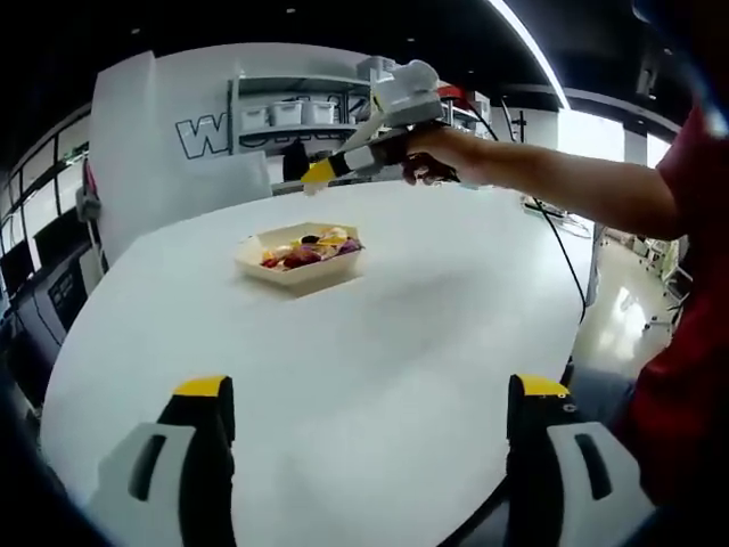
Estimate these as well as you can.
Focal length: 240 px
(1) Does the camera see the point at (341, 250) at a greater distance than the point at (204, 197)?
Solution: nope
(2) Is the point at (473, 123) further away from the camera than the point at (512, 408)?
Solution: yep
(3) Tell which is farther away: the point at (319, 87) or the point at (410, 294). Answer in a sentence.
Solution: The point at (319, 87) is the more distant one.
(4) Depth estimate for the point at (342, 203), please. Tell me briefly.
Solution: Depth: 82.2 centimetres.
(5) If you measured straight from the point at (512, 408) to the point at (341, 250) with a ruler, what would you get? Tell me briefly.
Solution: About 29.2 centimetres.
